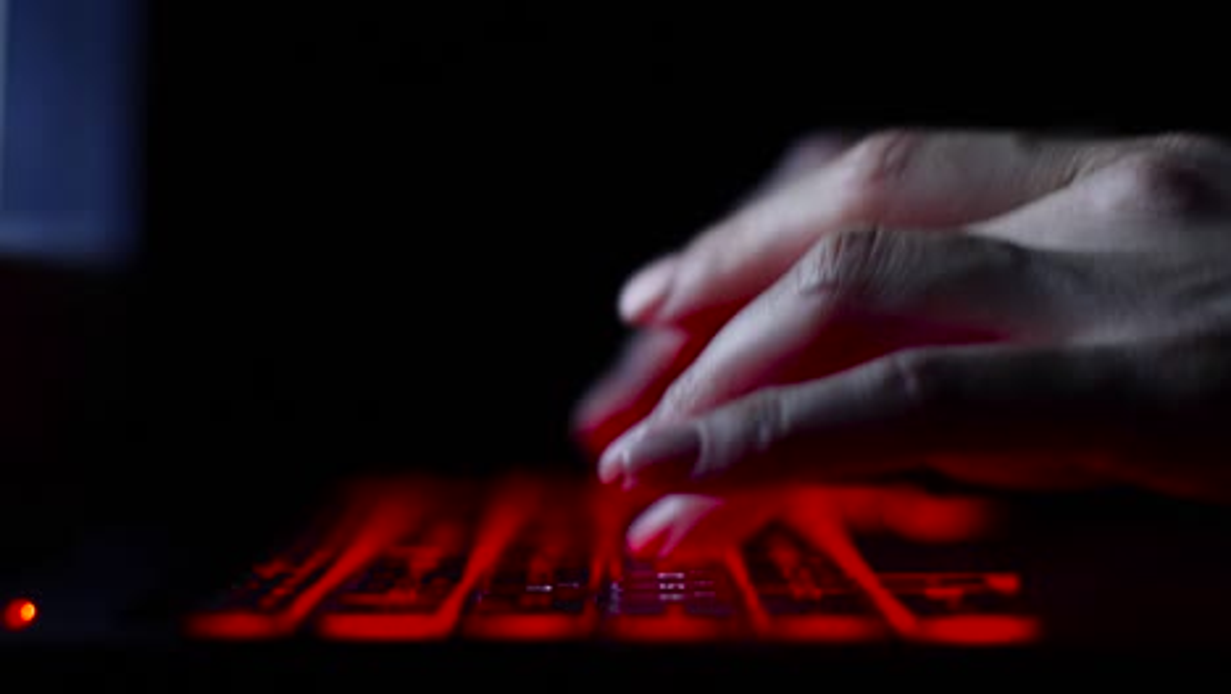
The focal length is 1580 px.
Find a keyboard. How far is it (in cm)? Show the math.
Location: (611, 587)
Edge pixels: (193, 611), (1021, 579)
Apparent size = sqrt((1021 - 193)^2 + (611 - 579)^2) = 829 px
True size: about 11.0 cm
Distance from the camera = focal length * true size / apparent size = 1580 * 11.0 / 829 = 21.0 cm
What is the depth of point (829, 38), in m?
0.31
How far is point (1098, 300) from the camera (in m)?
0.22
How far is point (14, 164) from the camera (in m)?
0.30
